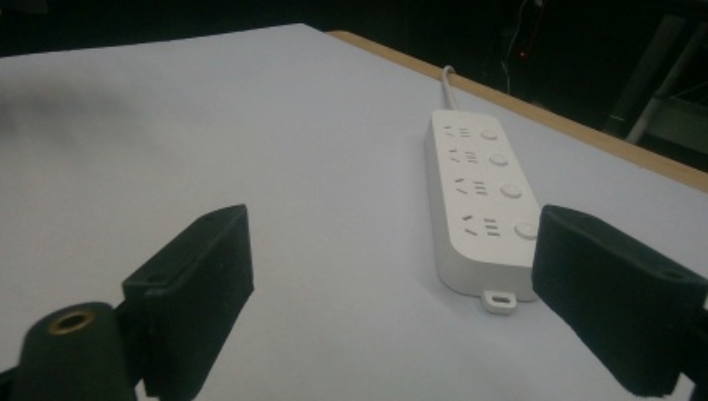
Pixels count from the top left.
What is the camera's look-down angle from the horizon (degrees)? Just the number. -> 39
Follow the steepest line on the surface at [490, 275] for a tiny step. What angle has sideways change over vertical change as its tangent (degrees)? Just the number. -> 5
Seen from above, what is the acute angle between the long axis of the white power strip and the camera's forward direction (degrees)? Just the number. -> 1
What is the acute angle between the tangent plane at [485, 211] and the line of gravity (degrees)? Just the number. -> 90
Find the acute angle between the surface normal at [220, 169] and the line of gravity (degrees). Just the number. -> 0
